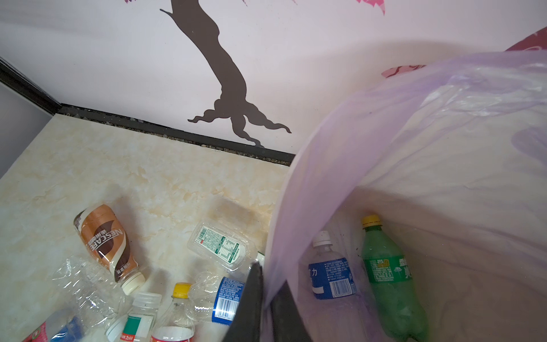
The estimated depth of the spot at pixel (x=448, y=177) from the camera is 8.0 inches.
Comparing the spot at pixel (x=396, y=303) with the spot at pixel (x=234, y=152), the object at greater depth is the spot at pixel (x=234, y=152).
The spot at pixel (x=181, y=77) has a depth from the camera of 14.5 inches.
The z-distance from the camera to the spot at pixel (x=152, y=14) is 10.8 inches.
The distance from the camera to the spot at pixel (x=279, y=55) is 11.0 inches.
